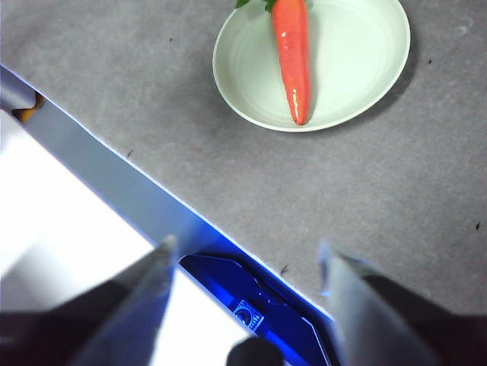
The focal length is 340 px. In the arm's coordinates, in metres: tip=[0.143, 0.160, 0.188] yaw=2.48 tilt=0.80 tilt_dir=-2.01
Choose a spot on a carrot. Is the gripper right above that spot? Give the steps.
Carrot: at (288, 13)
Spot straight below the gripper: (293, 293)
Offset right in the image ≈ 0.010 m
Offset up in the image ≈ 0.265 m
Image right, in the arm's axes = (cos(yaw), sin(yaw)) = (cos(2.48), sin(2.48)) = (-0.789, 0.614)
Image up, in the arm's axes = (-sin(yaw), cos(yaw)) = (-0.614, -0.789)
Move = offset right × image right + offset up × image up = 0.010 × (-0.789, 0.614) + 0.265 × (-0.614, -0.789) = (-0.171, -0.203) m
New position = tip + move = (0.143, 0.160) + (-0.171, -0.203) = (-0.028, -0.043) m
Length of the move = √((-0.171)² + (-0.203)²) = 0.265 m
Lined up (within 0.02 m)? 0.265 ≥ 0.02, so no
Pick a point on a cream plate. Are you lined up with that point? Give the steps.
Cream plate: at (359, 37)
Spot straight below the gripper: (293, 293)
Offset right in the image ≈ 0.081 m
Offset up in the image ≈ 0.253 m
Image right, in the arm's axes = (cos(yaw), sin(yaw)) = (cos(2.48), sin(2.48)) = (-0.789, 0.614)
Image up, in the arm's axes = (-sin(yaw), cos(yaw)) = (-0.614, -0.789)
Move = offset right × image right + offset up × image up = 0.081 × (-0.789, 0.614) + 0.253 × (-0.614, -0.789) = (-0.219, -0.150) m
New position = tip + move = (0.143, 0.160) + (-0.219, -0.150) = (-0.076, 0.010) m
Length of the move = √((-0.219)² + (-0.150)²) = 0.265 m
Lined up (within 0.02 m)? 0.265 ≥ 0.02, so no
